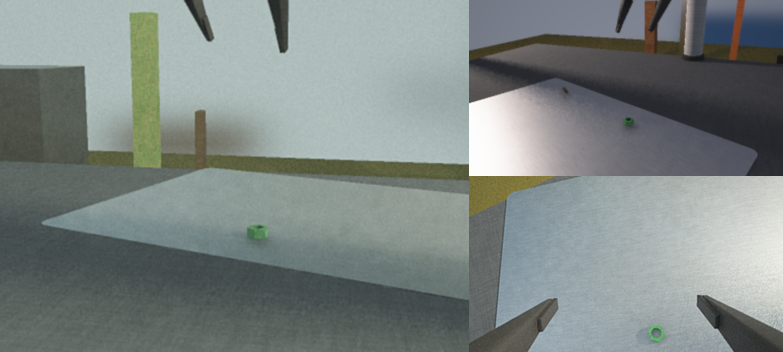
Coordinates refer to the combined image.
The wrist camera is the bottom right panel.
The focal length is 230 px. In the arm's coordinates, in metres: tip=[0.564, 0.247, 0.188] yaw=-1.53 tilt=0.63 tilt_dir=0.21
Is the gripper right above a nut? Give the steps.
Nut: pixel (660, 329)
Going straight down, the gripper lands at: (645, 335)
Gap right in the image ≈ 0.020 m
Gap up in the image ≈ 0.006 m
Image right, in the arm's axes = (cos(yaw), sin(yaw)) = (cos(-1.53), sin(-1.53)) = (0.041, -0.999)
Image up, in the arm's axes = (-sin(yaw), cos(yaw)) = (0.999, 0.041)
Move = gap right × image right + gap up × image up = 0.020 × (0.041, -0.999) + 0.006 × (0.999, 0.041) = (0.007, -0.020) m
Target = tip + move = (0.564, 0.247) + (0.007, -0.020) = (0.571, 0.227) m
Distance to move = √(0.007² + (-0.020)²) = 0.021 m
Lined up (within 0.02 m)? 0.021 ≥ 0.02, so no
